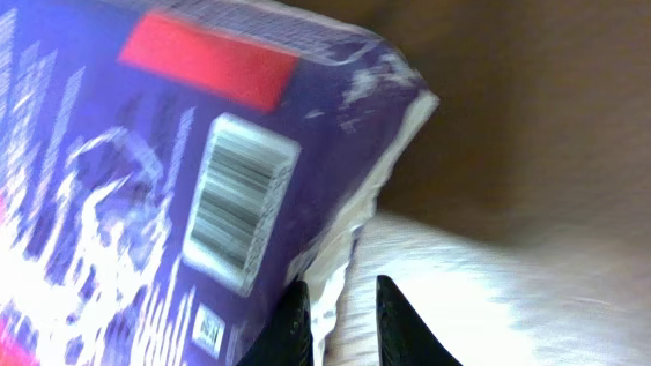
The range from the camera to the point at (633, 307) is 10.5 centimetres.
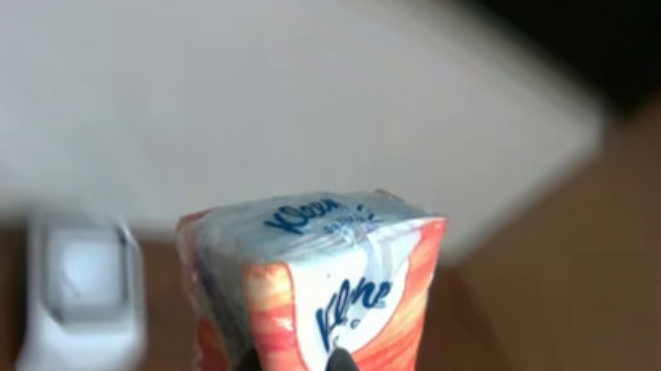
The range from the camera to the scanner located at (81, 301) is 40.6 centimetres.
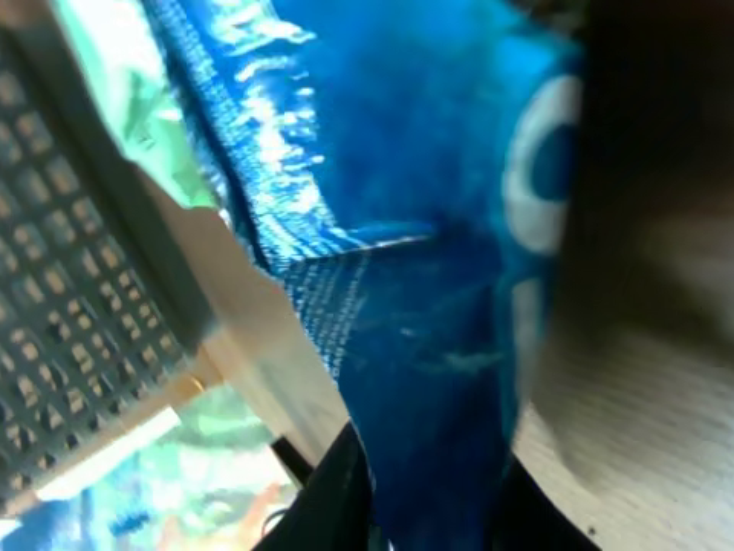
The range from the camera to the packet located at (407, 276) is 7.4 centimetres.
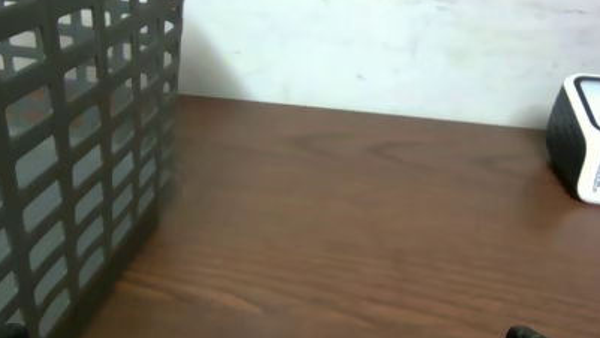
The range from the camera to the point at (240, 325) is 31.0 centimetres.
